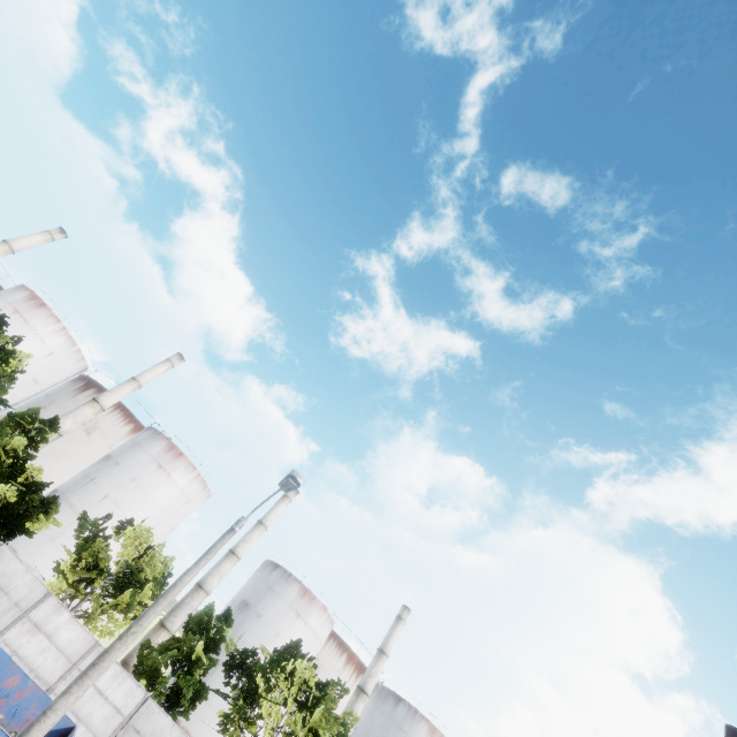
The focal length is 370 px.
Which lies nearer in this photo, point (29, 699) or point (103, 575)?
point (29, 699)

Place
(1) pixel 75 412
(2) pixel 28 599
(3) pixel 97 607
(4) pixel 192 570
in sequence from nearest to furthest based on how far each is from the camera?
(4) pixel 192 570
(2) pixel 28 599
(3) pixel 97 607
(1) pixel 75 412

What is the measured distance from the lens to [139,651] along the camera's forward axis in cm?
2038

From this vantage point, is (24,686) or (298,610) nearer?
(24,686)

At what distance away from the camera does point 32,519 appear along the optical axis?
19234 mm

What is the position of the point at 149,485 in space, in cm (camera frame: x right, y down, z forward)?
(-2590, 1380, 4350)

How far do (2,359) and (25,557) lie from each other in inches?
1073

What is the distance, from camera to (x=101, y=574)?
56.0 ft

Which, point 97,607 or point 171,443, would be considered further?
point 171,443

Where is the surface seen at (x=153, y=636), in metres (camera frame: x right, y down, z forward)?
(-23.06, 28.74, 39.56)

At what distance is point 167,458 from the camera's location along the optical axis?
149 ft

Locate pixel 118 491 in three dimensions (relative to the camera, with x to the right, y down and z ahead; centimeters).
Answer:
(-2846, 1394, 4188)

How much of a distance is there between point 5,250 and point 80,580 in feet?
168

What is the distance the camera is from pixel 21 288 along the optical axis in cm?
4616

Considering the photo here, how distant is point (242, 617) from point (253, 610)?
1434 millimetres

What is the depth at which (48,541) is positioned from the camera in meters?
37.4

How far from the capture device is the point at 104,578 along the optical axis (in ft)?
66.2

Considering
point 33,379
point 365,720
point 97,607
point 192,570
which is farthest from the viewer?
point 365,720

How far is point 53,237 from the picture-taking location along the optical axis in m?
50.5

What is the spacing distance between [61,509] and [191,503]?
1308cm

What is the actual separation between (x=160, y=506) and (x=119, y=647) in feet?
135

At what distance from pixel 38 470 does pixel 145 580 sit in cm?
830

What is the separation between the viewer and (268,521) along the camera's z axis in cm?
5009
